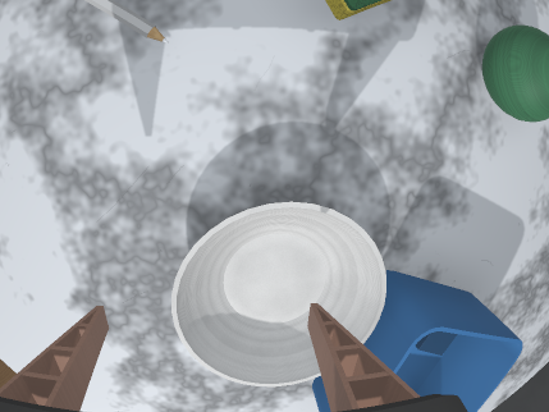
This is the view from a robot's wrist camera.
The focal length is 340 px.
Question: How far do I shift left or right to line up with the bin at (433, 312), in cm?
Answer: 13.3 to the right

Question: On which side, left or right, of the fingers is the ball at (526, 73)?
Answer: right

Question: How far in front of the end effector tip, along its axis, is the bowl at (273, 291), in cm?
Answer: 7.3

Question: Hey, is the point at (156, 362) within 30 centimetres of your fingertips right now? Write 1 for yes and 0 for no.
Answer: 1

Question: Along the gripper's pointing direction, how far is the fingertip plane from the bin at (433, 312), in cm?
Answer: 2.2

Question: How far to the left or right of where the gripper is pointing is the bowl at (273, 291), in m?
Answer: 0.041 to the right

